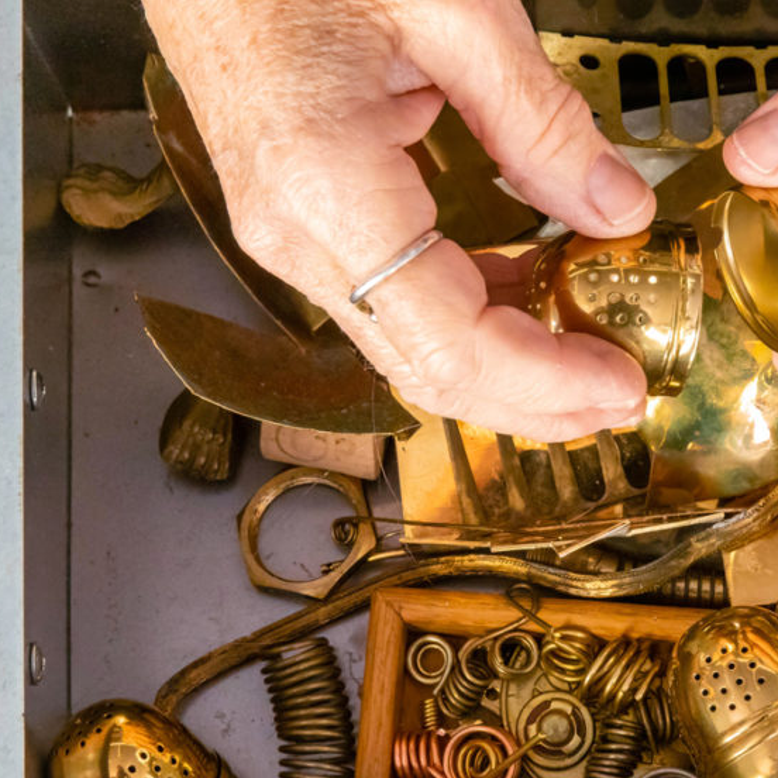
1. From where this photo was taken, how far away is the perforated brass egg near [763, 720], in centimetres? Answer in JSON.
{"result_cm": 52.4}
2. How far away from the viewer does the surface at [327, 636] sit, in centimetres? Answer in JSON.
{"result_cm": 59.2}
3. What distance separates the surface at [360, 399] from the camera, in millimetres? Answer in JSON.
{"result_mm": 572}
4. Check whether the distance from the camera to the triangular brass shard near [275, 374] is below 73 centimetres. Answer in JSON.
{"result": true}
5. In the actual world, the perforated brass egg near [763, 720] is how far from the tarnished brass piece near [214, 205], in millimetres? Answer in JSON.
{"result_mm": 206}
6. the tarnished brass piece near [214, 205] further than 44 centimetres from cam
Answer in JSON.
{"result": true}
